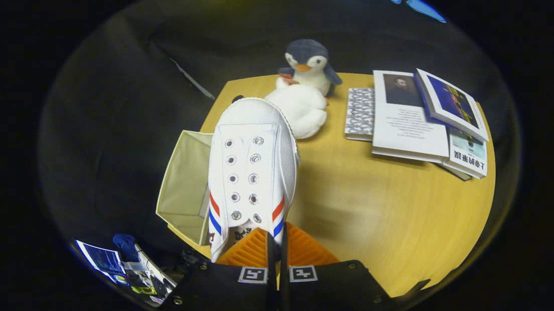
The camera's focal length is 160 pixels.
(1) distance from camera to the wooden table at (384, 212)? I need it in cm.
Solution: 29.4 cm from the camera.
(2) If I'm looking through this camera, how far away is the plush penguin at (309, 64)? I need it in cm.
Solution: 32.2 cm from the camera.
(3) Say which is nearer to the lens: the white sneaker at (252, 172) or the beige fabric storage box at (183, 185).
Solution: Going with the white sneaker.
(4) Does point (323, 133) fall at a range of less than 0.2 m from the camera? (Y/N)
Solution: N
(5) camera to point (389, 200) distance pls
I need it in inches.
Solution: It's roughly 11.8 in from the lens.
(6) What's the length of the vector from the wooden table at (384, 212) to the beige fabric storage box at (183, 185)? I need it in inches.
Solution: Best guess: 21.4 in.
